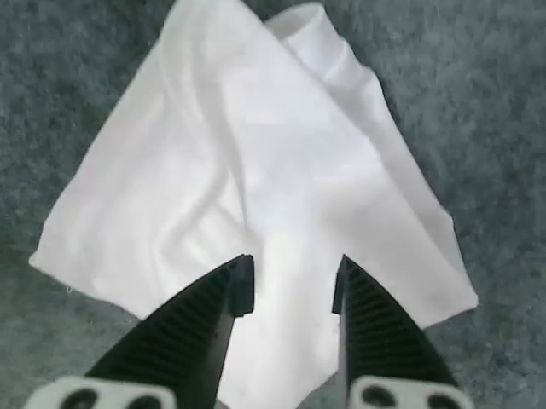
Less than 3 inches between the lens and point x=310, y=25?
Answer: nope
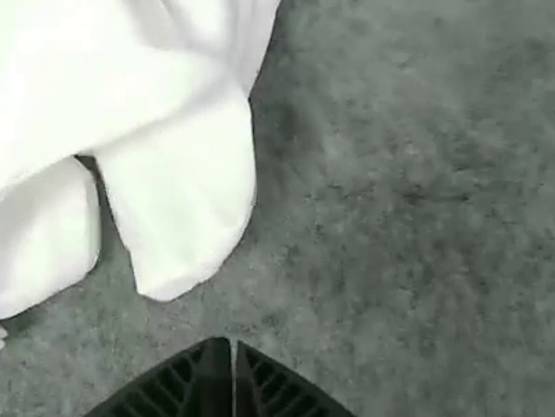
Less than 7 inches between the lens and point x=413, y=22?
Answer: nope
